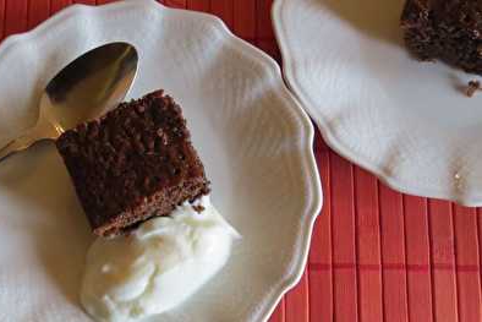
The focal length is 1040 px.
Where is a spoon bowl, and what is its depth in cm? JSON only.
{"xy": [89, 86], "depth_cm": 47.3}
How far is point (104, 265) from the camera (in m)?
0.449
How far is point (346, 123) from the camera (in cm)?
47.2
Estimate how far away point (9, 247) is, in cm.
46.0
